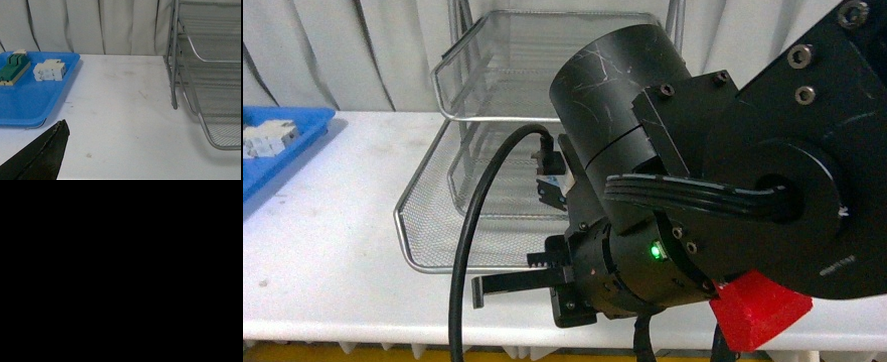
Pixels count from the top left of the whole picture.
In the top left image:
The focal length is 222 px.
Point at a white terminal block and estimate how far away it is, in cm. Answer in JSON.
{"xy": [50, 71], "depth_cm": 60.6}
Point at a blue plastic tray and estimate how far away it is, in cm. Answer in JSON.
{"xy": [19, 98], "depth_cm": 54.3}
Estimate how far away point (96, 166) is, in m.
0.378
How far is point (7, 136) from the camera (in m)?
0.433
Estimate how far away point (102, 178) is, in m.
0.359
